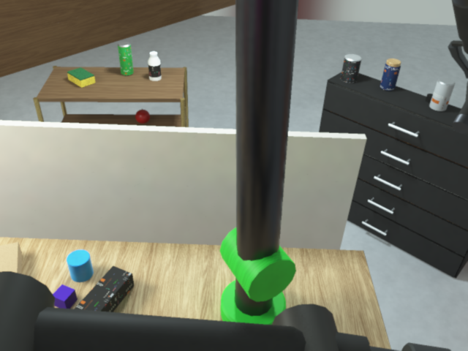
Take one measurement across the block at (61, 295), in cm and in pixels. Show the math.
Physical size ≈ 4.0 cm
Edge pixels: (56, 290), (72, 304)
Apparent size = sqrt((72 - 56)^2 + (304 - 290)^2) = 21 px
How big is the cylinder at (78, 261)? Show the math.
Physical size ≈ 6.1 cm
Edge pixels: (76, 250), (83, 280)
Apparent size = sqrt((83 - 76)^2 + (280 - 250)^2) = 31 px
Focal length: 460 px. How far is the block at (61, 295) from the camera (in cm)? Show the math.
Depth = focal length * physical size / apparent size = 460 * 4.0 / 21 = 87.6 cm
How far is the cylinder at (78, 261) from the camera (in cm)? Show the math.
Depth = focal length * physical size / apparent size = 460 * 6.1 / 31 = 90.5 cm
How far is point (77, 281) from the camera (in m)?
0.902
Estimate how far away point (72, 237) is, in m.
1.249
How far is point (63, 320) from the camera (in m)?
0.450
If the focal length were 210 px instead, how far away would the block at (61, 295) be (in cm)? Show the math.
Depth = focal length * physical size / apparent size = 210 * 4.0 / 21 = 40.0 cm
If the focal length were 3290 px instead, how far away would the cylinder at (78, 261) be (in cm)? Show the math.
Depth = focal length * physical size / apparent size = 3290 * 6.1 / 31 = 647.4 cm
